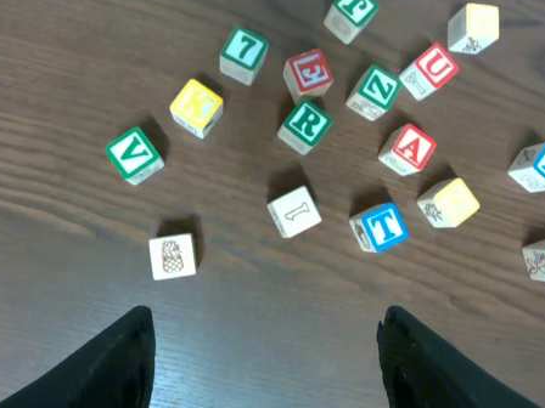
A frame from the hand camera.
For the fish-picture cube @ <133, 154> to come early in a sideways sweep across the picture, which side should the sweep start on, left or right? left
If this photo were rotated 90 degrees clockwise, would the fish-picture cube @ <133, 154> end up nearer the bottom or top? top
